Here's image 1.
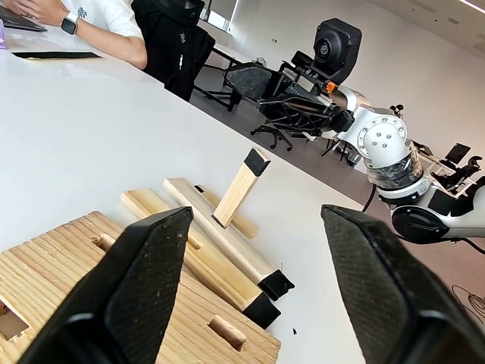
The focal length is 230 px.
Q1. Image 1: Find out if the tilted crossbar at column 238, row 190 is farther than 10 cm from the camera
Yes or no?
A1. yes

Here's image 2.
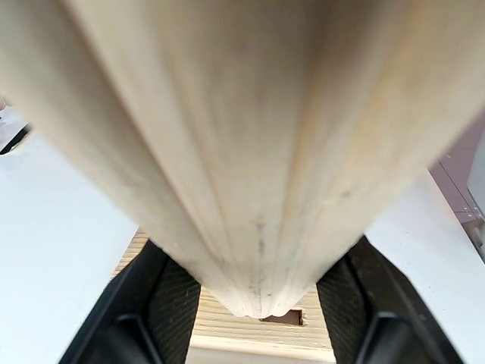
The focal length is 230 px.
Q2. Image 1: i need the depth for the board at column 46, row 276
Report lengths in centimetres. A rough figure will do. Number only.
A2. 18

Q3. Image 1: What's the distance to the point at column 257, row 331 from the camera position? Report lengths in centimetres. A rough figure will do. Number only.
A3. 22

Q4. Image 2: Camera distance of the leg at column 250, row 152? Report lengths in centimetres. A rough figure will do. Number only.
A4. 4

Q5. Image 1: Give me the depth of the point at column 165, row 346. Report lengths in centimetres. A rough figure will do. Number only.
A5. 18

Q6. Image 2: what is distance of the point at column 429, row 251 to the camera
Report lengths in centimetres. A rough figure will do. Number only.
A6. 25

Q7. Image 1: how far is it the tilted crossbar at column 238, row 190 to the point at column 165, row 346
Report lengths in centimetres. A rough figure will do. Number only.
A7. 17

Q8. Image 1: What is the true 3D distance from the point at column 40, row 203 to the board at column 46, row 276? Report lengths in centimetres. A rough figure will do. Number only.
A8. 12

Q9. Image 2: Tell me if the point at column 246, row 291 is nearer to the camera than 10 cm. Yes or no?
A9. yes

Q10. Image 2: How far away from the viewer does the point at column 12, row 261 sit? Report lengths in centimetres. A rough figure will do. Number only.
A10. 32

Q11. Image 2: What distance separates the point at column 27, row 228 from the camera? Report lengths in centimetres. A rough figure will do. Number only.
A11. 36

